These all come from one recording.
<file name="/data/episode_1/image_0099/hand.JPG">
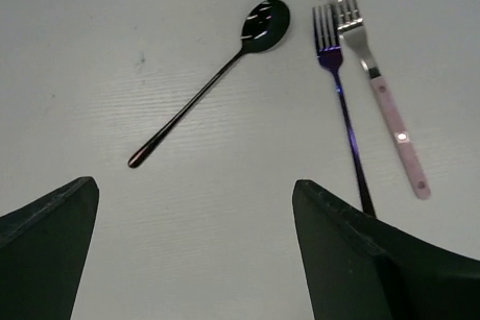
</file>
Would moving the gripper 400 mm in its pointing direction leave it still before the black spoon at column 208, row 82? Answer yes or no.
no
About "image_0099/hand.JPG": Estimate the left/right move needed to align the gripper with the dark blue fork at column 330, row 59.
About 117 mm to the right.
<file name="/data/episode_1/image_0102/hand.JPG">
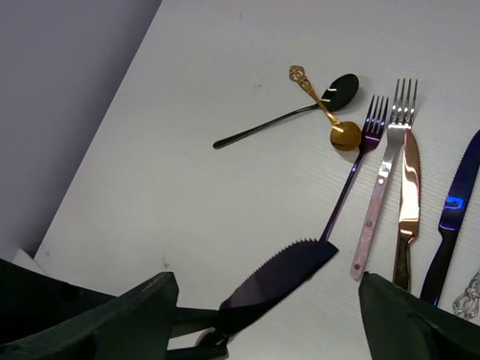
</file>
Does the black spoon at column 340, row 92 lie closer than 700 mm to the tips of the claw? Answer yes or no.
yes
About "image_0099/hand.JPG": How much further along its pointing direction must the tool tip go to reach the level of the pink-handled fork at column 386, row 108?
About 173 mm along the axis.
